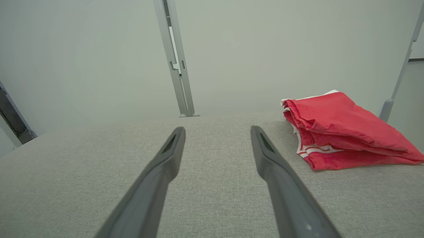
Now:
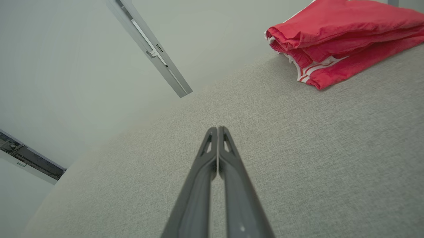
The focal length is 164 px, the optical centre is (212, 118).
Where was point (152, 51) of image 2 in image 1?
[175, 64]
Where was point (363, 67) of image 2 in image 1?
[352, 165]
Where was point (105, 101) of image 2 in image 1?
[107, 86]
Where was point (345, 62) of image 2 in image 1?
[339, 155]
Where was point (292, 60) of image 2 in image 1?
[296, 132]
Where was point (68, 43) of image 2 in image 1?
[103, 22]
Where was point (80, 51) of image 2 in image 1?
[110, 34]
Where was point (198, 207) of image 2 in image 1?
on the gripper
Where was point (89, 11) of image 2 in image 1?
[136, 7]
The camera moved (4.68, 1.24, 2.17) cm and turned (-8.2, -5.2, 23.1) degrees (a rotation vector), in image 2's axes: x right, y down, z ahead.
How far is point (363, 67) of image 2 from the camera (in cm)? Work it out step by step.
In image 1: (352, 165)
Lens distortion: too large to triangulate
Depth ≈ 21.7 cm
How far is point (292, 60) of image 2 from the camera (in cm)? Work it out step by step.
In image 1: (296, 132)
Lens distortion: small
With the camera's turn undone = (296, 132) rotated by (8.2, 5.2, -23.1) degrees = (310, 70)
Disparity in x = 310 - 292 = 18 px
Pixels from centre = 310 - 212 = 98 px
Depth = (focal length · move right - pixels from centre · move ahead) / disparity = (164 · 4.68 - 98 · 2.17) / 18 = (767.52 - 212.66) / 18 = 554.86 / 18 = 30.8 cm
